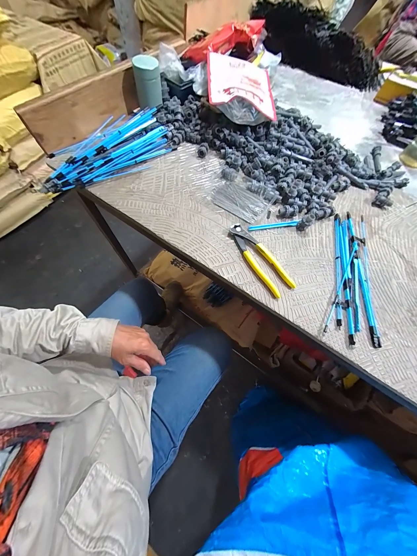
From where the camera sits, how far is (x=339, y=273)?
1.241ft

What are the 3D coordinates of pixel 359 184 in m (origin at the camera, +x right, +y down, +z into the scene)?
(0.371, -0.228, 0.486)

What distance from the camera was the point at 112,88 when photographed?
1.617 feet

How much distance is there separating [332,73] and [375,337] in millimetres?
902

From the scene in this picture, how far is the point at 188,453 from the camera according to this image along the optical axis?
83.2 centimetres

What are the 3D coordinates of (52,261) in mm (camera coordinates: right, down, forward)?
(-931, -96, 1183)

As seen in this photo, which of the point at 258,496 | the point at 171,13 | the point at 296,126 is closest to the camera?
the point at 258,496

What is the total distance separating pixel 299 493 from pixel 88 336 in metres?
0.452

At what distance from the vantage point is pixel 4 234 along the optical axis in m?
1.184

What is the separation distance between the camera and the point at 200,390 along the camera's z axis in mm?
465

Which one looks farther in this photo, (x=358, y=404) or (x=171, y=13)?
(x=171, y=13)

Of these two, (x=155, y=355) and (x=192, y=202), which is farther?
(x=192, y=202)

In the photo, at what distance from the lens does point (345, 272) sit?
1.232 feet

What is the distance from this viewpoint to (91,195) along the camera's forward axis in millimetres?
448

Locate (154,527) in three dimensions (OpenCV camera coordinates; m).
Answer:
(-0.191, 0.887, 0.705)

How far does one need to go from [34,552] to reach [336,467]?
49.6cm

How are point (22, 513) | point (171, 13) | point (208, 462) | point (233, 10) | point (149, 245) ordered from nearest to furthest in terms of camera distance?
point (22, 513)
point (233, 10)
point (208, 462)
point (149, 245)
point (171, 13)

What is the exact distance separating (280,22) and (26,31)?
48.28 inches

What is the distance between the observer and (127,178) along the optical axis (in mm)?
457

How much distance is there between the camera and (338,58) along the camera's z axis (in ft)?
2.186

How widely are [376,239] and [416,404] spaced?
0.986ft

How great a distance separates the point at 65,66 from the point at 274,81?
1144mm
